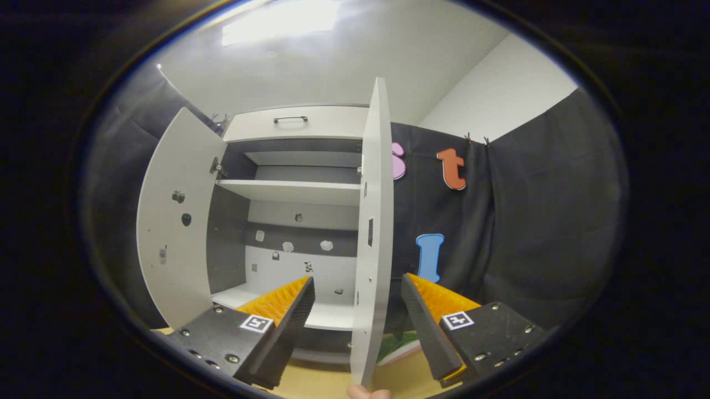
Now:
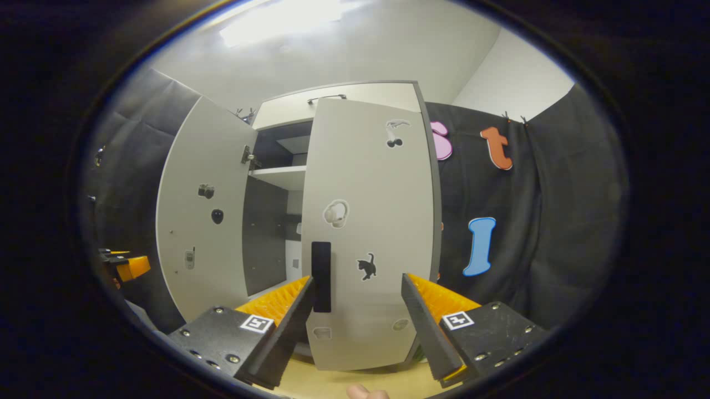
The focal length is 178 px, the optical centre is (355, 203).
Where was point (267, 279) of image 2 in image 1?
[228, 280]
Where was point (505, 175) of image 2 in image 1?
[457, 195]
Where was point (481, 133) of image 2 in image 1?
[438, 154]
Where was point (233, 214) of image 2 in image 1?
[199, 219]
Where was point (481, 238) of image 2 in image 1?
[429, 252]
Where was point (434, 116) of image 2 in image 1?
[395, 136]
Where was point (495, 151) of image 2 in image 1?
[449, 171]
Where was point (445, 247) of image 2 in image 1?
[393, 260]
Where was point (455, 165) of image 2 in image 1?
[407, 184]
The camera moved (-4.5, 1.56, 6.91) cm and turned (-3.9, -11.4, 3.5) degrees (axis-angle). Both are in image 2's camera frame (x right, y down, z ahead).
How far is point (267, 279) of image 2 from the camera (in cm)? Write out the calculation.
Same point in image 1: (228, 280)
Lens distortion: too large to triangulate
Estimated depth: about 53.7 cm
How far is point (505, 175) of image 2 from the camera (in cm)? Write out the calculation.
Same point in image 1: (457, 195)
Lens distortion: too large to triangulate
Estimated depth: about 66.4 cm
